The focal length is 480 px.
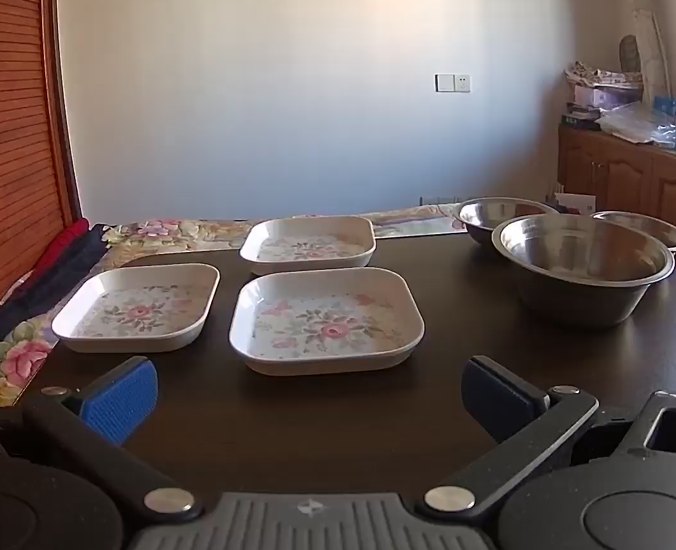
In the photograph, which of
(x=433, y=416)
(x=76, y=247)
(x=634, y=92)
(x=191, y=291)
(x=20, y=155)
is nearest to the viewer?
(x=433, y=416)

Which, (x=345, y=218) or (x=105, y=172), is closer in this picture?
(x=345, y=218)

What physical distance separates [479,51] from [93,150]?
1994 millimetres

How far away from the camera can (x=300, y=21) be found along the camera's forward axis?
1968 mm

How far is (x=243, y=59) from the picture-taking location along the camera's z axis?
2018 millimetres

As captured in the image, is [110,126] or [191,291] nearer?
[191,291]

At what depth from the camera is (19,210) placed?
988 mm

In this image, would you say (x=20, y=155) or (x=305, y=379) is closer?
(x=305, y=379)

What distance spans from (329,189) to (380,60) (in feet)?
2.21

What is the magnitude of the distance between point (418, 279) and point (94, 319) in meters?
0.33

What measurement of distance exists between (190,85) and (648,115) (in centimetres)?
209.5

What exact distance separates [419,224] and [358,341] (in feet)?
3.74

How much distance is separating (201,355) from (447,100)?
2.10 m

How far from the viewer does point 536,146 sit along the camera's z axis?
225.2cm

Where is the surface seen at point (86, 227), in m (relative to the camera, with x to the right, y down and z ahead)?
(-0.757, -0.137, 1.283)

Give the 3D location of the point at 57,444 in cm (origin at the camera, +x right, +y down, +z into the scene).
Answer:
(-5.0, 3.2, 7.1)

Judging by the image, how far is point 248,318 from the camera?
0.41 m

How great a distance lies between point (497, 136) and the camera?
7.304ft

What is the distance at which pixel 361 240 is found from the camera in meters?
0.56

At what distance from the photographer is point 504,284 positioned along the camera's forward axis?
0.46 meters

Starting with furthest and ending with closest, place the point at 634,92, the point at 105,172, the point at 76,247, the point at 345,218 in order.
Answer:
the point at 105,172 > the point at 634,92 > the point at 76,247 > the point at 345,218

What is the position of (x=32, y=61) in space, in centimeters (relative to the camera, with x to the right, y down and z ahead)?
(-82.0, -56.9, 98.8)

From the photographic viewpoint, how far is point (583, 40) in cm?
203.6
